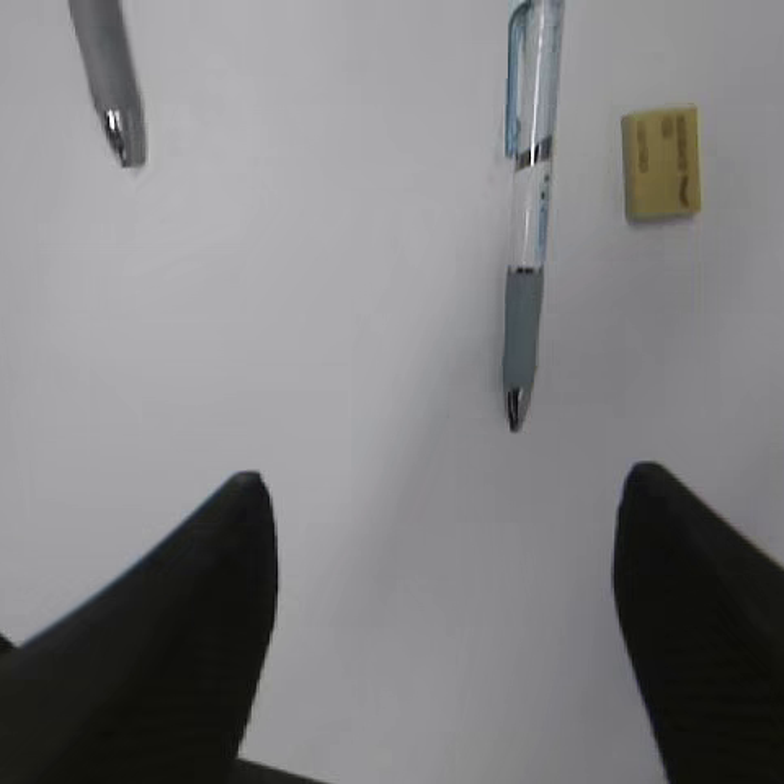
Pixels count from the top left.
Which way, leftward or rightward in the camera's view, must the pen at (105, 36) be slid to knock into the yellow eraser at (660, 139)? rightward
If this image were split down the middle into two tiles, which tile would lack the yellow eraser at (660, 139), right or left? left
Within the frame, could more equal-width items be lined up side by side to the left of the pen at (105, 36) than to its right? no
